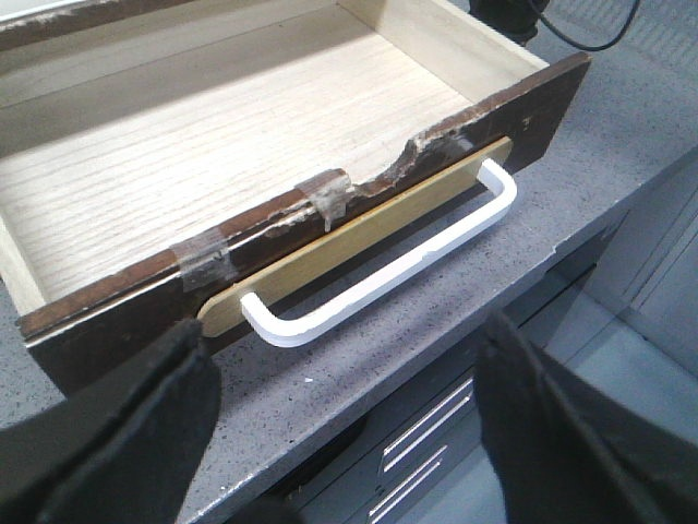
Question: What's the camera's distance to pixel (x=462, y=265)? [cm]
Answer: That's 44.3 centimeters.

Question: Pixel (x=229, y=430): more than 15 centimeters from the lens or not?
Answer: Yes

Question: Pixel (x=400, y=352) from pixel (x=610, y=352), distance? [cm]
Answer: Looks like 113.5 centimeters.

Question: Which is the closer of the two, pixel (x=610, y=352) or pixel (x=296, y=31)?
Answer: It looks like pixel (x=296, y=31) is nearer.

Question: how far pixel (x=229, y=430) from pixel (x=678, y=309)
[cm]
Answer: It comes to 118.3 centimeters.

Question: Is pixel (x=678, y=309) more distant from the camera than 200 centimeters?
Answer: No

